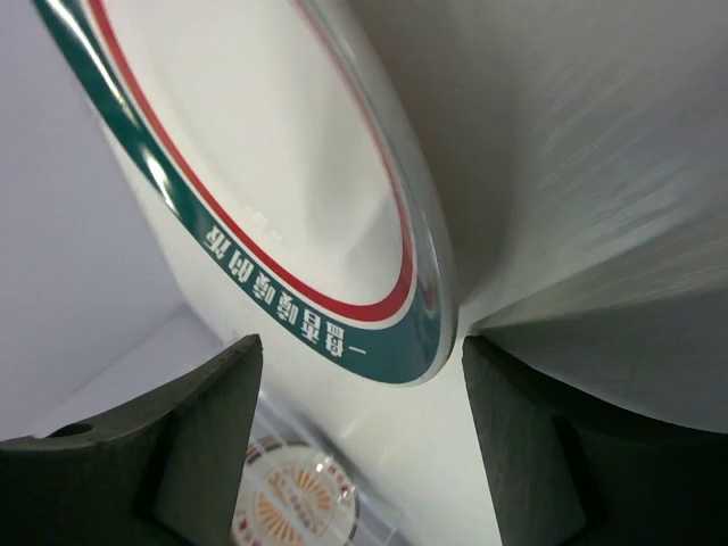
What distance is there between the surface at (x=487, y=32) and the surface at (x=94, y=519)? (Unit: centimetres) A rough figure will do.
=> Around 10cm.
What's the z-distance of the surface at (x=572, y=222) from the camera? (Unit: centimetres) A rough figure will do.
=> Around 9cm.
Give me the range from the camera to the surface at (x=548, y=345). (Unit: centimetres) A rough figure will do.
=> Around 12cm.
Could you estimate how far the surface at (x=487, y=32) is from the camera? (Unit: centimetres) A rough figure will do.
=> Around 8cm.
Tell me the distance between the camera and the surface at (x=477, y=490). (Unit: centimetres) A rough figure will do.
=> Around 26cm.
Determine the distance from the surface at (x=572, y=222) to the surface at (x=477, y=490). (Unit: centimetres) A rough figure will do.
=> Around 22cm.
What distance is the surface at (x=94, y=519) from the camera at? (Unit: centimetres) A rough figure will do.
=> Around 6cm.
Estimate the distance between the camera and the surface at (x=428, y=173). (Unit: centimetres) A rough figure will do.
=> Around 9cm.
